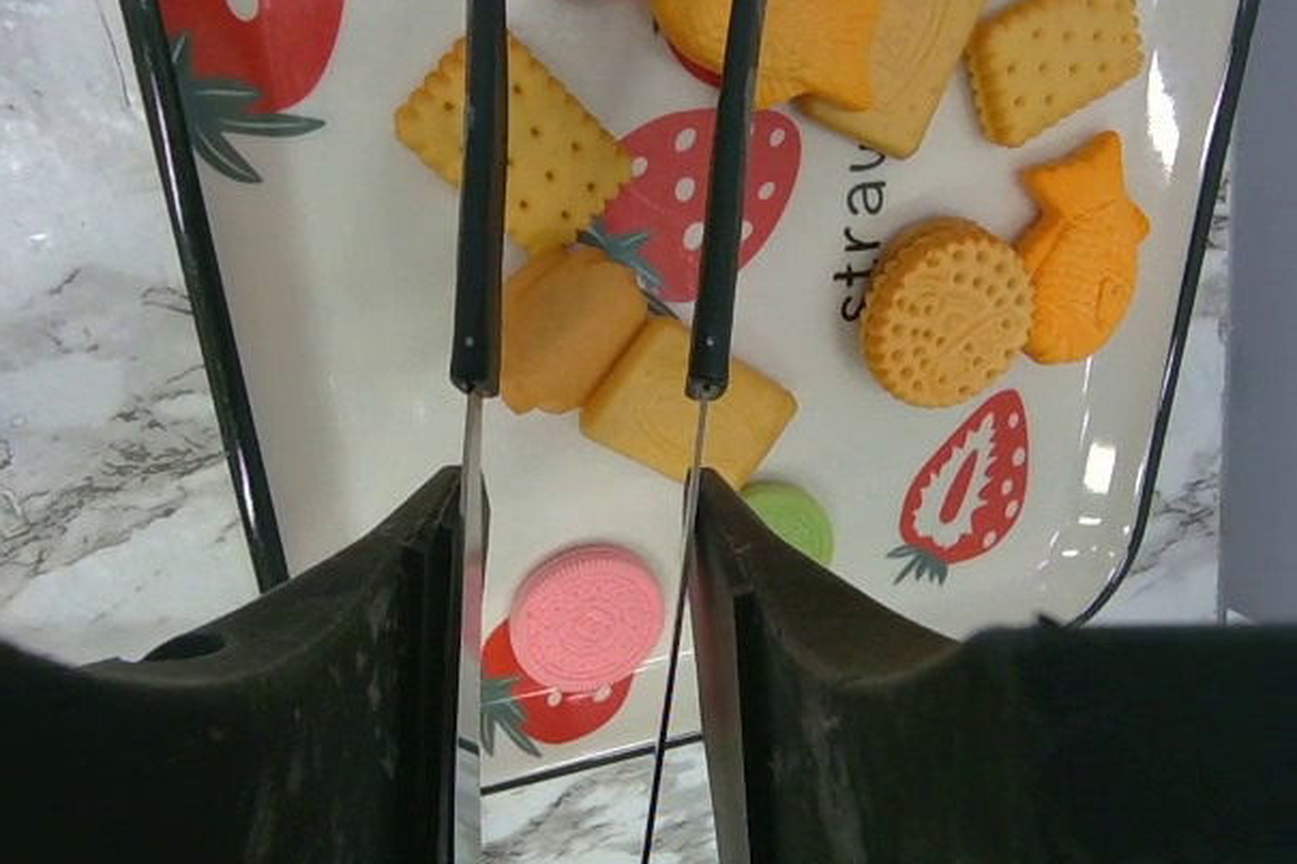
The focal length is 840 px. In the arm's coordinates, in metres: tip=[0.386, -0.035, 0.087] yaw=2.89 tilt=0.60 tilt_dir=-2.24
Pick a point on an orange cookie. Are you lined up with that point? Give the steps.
Orange cookie: pixel (573, 331)
Where the gripper would land, going straight down: (534, 390)
Gap right in the image ≈ 0.009 m
Gap up in the image ≈ 0.015 m
Image right, in the arm's axes = (cos(yaw), sin(yaw)) = (cos(2.89), sin(2.89)) = (-0.969, 0.249)
Image up, in the arm's axes = (-sin(yaw), cos(yaw)) = (-0.249, -0.969)
Move = gap right × image right + gap up × image up = 0.009 × (-0.969, 0.249) + 0.015 × (-0.249, -0.969) = (-0.012, -0.012) m
Goal = tip + move = (0.386, -0.035) + (-0.012, -0.012) = (0.374, -0.047) m
Distance to move = √((-0.012)² + (-0.012)²) = 0.017 m
Lined up (within 0.02 m)? 0.017 < 0.02, so yes
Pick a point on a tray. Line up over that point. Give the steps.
Tray: pixel (196, 266)
Where the gripper would land, going straight down: (534, 390)
Gap right in the image ≈ -0.069 m
Gap up in the image ≈ 0.034 m
Image right, in the arm's axes = (cos(yaw), sin(yaw)) = (cos(2.89), sin(2.89)) = (-0.969, 0.249)
Image up, in the arm's axes = (-sin(yaw), cos(yaw)) = (-0.249, -0.969)
Move = gap right × image right + gap up × image up = -0.069 × (-0.969, 0.249) + 0.034 × (-0.249, -0.969) = (0.058, -0.050) m
Goal = tip + move = (0.386, -0.035) + (0.058, -0.050) = (0.444, -0.085) m
Distance to move = √(0.058² + (-0.050)²) = 0.077 m
Lined up before the move (within 0.02 m)? 0.077 ≥ 0.02, so no
